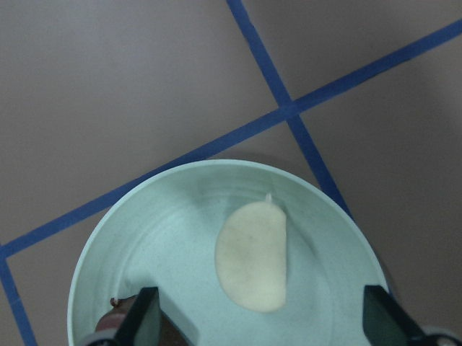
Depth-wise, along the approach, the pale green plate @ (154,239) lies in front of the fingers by 72 mm.
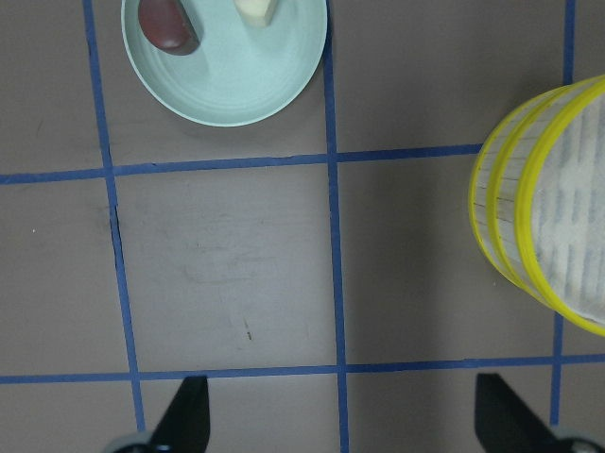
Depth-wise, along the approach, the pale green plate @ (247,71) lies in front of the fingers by 310 mm.
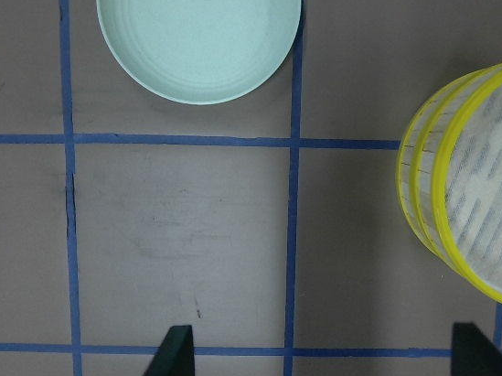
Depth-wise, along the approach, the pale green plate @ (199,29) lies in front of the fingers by 300 mm.
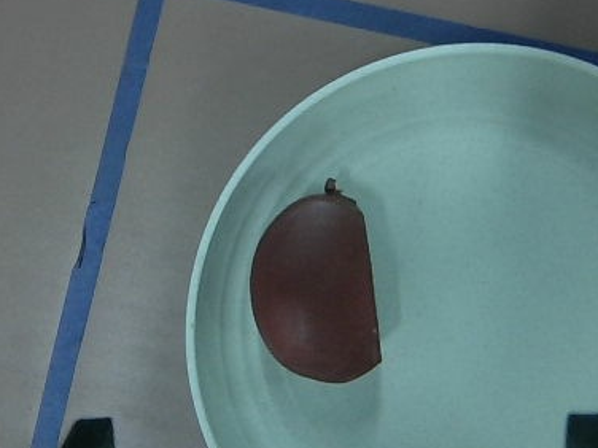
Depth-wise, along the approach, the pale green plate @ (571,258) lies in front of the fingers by 109 mm.
